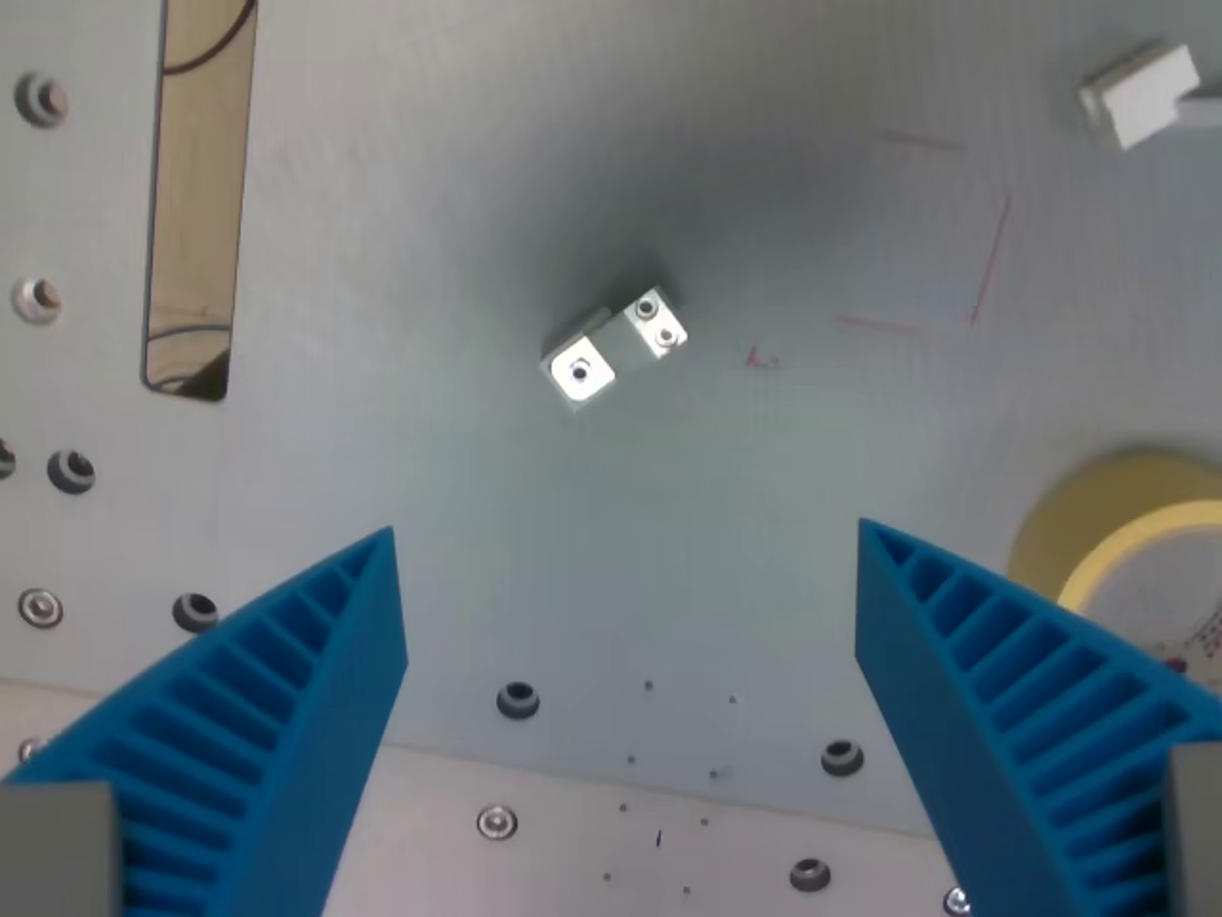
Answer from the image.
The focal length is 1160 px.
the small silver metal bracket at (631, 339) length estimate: 5.1 cm.
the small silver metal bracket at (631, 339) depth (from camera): 40.5 cm.
